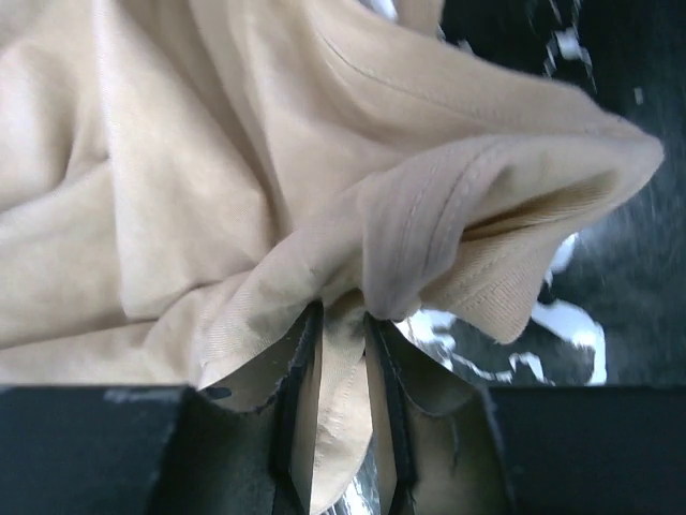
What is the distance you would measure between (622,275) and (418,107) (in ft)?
0.275

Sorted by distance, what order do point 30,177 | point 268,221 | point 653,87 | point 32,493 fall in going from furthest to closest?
point 30,177, point 268,221, point 653,87, point 32,493

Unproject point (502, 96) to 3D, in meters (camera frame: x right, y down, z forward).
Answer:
(0.047, -0.050, 0.126)

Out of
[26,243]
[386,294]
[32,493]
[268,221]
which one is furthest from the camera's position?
[26,243]

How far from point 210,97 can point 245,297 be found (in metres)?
0.083

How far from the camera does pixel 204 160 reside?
0.574ft

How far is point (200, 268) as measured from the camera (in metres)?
0.195

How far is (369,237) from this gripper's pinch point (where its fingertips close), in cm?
3.0

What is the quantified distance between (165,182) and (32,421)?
6.67 inches

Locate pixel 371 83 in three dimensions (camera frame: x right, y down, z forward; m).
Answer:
(0.008, -0.060, 0.140)

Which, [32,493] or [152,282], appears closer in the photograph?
[32,493]

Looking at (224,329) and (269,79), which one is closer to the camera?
(269,79)

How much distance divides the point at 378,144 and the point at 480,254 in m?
0.052

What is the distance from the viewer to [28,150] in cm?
21.7

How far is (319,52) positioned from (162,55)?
7.0 cm

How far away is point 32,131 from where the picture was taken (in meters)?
0.212

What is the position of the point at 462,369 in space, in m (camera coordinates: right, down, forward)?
(0.044, 0.041, 0.161)

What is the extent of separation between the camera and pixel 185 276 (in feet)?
0.656

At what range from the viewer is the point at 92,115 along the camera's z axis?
0.646 ft

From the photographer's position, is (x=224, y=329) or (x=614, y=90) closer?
(x=614, y=90)

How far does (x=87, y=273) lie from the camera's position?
233 mm

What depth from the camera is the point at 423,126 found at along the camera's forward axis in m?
0.140

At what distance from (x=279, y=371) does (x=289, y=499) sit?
0.026 metres

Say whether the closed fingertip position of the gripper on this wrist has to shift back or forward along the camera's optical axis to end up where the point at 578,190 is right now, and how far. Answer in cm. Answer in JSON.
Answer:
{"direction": "back", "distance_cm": 2.2}

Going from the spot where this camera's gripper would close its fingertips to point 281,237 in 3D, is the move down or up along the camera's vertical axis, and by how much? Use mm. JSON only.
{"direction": "up", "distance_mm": 30}

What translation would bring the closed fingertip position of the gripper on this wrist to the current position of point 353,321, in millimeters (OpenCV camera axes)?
(4, 5, 25)

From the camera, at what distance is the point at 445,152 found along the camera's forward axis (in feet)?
0.453
